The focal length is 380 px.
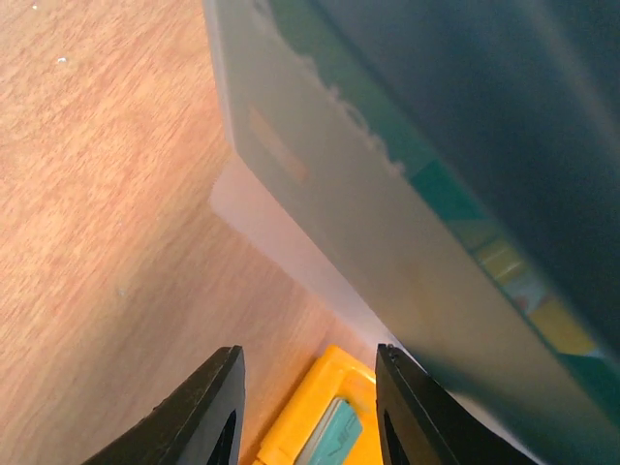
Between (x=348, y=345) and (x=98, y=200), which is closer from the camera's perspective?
(x=98, y=200)

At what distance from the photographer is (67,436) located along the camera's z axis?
23.0 centimetres

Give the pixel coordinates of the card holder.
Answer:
[320, 194]

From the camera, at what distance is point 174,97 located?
250mm

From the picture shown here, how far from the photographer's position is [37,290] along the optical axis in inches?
8.18

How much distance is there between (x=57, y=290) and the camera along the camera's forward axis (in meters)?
0.21

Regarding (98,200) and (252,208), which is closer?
(98,200)

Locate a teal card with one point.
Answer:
(441, 189)

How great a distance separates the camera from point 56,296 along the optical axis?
0.706 feet

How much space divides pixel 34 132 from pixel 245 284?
0.586ft

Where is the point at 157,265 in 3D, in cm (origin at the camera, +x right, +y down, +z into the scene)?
(-10.1, 2.4, 25.7)

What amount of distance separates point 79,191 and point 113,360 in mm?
111

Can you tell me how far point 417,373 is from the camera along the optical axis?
74 mm

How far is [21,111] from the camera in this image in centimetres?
19.2

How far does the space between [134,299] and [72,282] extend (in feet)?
0.13

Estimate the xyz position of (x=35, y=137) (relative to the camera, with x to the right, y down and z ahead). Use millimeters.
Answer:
(-143, -49, 198)

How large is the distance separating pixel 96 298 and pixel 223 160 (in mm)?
127

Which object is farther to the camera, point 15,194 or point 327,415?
point 327,415

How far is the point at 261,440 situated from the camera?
1.166ft
